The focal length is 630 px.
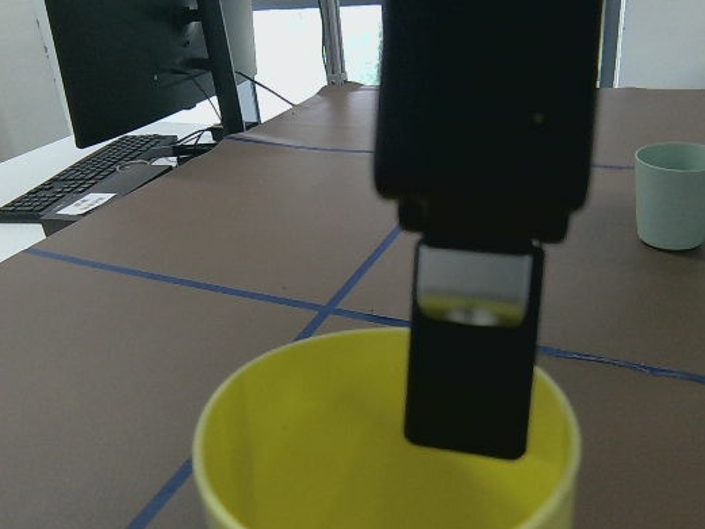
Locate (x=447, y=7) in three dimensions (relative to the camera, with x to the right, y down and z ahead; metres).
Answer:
(0.013, -0.035, 0.086)

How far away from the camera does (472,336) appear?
10.6 centimetres

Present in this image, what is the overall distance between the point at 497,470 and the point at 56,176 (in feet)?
4.050

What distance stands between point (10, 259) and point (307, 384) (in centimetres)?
66.1

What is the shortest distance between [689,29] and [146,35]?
5.748ft

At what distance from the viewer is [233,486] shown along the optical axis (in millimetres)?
139

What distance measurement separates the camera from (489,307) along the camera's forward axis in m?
0.103

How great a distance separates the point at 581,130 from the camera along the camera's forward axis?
8.7 cm

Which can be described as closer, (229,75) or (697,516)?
(697,516)

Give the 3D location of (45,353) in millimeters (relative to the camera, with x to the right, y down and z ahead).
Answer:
(-260, 76, 531)

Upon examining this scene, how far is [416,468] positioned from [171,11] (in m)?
1.070

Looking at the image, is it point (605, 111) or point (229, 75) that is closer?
point (605, 111)

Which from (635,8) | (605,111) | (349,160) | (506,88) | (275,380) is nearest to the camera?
(506,88)

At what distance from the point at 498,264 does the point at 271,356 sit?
7.1cm

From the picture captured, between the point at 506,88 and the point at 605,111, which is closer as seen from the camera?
the point at 506,88

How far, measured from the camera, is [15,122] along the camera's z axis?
2.237 m

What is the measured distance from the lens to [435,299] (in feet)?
0.340

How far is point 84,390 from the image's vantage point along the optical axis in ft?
1.587

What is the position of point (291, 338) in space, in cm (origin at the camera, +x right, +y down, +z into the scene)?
(-5.0, 6.1, 51.9)

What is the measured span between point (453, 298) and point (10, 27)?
7.976ft

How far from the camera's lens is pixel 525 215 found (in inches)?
3.70

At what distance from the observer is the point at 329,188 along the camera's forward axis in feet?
2.636

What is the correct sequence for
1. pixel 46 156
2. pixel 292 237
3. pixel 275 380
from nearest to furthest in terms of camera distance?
pixel 275 380, pixel 292 237, pixel 46 156
